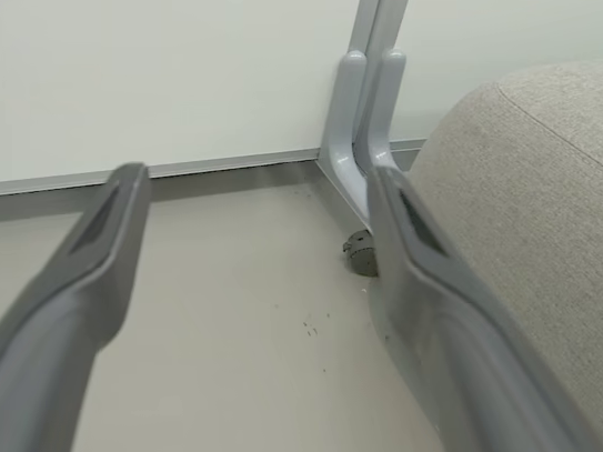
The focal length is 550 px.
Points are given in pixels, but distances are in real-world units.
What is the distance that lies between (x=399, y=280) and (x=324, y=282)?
2.084 feet

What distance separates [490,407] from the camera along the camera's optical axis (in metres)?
0.069

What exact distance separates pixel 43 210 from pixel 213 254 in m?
0.242

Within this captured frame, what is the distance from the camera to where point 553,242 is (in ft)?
1.375

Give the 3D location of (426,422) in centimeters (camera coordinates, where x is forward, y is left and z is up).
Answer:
(60.4, -12.7, -19.9)

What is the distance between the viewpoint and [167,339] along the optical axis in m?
0.611

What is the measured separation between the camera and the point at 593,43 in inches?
36.09

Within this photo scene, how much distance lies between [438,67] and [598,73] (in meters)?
0.333

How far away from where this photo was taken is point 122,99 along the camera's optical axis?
2.040ft

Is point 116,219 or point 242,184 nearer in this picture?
point 116,219

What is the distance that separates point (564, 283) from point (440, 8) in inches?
18.40

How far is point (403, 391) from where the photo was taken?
0.625 metres

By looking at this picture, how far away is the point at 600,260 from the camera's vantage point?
0.392 m

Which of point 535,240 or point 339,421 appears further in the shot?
point 339,421

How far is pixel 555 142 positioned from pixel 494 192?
6.0cm

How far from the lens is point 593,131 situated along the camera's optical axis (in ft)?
1.408

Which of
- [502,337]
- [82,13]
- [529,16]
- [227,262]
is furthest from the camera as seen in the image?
[529,16]

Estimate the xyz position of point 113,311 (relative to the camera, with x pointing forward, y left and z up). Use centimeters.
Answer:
(8.4, 2.9, -1.3)

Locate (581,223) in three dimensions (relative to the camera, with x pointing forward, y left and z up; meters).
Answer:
(0.406, -0.196, 0.003)

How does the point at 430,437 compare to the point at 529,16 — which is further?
the point at 529,16

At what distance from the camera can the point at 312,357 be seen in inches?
25.02

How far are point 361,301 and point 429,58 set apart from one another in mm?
360

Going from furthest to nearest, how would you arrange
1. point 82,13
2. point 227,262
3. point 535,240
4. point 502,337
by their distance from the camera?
point 227,262 → point 82,13 → point 535,240 → point 502,337
